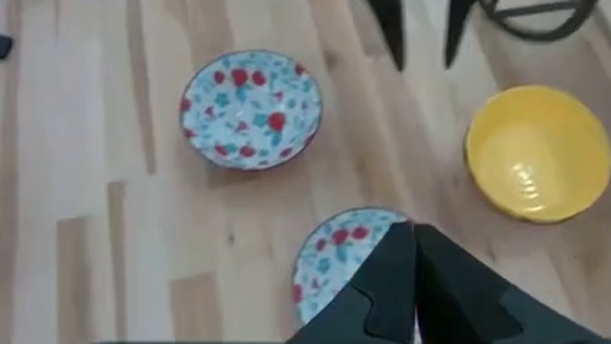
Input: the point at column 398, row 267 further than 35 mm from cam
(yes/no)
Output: yes
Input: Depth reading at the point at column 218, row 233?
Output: 437 mm
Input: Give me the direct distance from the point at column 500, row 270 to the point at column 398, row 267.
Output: 379 mm
